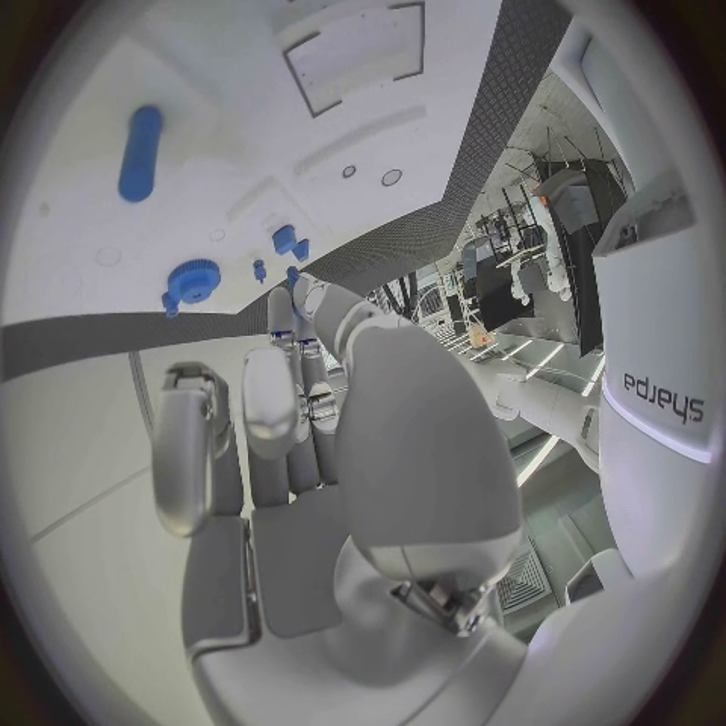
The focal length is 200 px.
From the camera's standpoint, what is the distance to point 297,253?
22.3cm

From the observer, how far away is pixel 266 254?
22.2cm

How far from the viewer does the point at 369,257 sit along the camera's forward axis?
15.06 inches

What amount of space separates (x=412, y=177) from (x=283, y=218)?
141mm

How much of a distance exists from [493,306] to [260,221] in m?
2.926

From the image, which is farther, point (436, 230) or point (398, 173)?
point (436, 230)

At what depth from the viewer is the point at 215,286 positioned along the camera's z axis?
203mm

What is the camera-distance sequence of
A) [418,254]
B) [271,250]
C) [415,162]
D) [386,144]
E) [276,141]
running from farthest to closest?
[418,254] > [271,250] > [415,162] > [386,144] > [276,141]

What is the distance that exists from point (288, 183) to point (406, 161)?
111 millimetres

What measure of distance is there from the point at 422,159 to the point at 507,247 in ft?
8.355

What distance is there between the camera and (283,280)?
309mm

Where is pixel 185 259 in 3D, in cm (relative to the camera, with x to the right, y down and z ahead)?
(-17.0, -8.3, 15.2)

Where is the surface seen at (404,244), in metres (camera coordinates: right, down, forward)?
(0.098, -0.190, 0.377)

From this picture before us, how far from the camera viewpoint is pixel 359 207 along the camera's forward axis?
0.685ft

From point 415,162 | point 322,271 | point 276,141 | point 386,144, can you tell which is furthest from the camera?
point 322,271

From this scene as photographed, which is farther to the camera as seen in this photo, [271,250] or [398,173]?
[271,250]

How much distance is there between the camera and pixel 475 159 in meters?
0.173

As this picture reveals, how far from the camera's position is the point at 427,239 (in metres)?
0.392

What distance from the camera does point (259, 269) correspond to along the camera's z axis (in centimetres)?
21.8

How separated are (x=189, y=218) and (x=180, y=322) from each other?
22.7 cm

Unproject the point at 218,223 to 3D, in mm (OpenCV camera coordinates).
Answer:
(-119, -97, 138)

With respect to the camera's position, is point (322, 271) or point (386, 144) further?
point (322, 271)

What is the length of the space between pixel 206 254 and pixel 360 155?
167 millimetres
